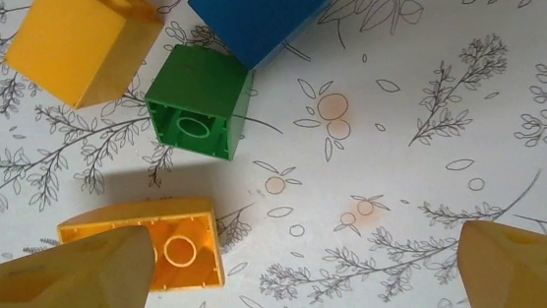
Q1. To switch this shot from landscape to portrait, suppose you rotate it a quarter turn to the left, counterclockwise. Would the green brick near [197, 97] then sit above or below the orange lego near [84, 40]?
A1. above

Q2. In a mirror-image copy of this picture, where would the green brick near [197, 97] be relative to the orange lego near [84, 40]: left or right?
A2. left

